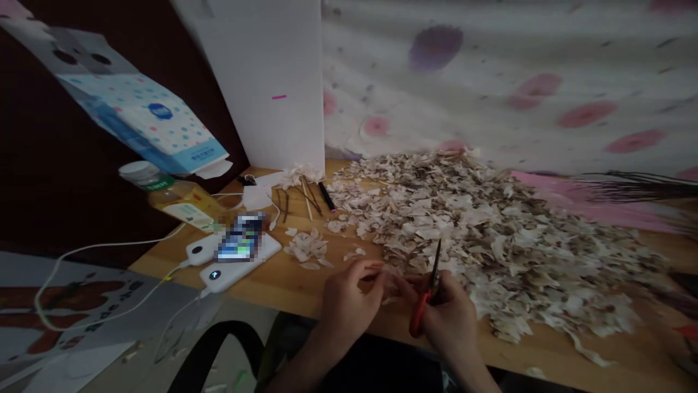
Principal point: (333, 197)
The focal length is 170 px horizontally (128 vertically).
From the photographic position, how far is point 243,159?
0.607 metres

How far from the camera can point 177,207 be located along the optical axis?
1.026 feet

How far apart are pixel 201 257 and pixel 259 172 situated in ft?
1.219

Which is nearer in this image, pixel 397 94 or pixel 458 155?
pixel 397 94

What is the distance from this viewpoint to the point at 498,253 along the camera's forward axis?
312 mm

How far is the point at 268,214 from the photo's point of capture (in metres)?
0.459

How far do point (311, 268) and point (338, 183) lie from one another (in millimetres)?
318

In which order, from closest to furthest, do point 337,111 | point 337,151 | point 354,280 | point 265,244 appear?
point 354,280
point 265,244
point 337,111
point 337,151

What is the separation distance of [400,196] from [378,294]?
32.9 centimetres

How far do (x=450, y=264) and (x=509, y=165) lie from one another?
490 mm

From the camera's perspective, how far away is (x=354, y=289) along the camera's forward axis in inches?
8.33

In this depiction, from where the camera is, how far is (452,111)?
43.4 cm

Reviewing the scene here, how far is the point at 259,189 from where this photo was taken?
0.528 meters

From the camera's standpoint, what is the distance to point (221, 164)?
424 millimetres

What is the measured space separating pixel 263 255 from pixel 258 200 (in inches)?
8.23

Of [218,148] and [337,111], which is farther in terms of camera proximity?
[337,111]

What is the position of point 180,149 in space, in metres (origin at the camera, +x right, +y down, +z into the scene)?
(-0.297, -0.124, 0.335)

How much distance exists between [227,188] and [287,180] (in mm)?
211

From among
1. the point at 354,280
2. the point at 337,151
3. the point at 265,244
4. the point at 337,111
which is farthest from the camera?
the point at 337,151

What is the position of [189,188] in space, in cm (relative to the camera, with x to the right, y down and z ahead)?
(-27.3, -2.2, 32.8)

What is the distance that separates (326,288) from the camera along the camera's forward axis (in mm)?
237

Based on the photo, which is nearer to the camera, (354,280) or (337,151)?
(354,280)

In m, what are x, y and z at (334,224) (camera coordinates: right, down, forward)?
(0.002, 0.088, 0.425)
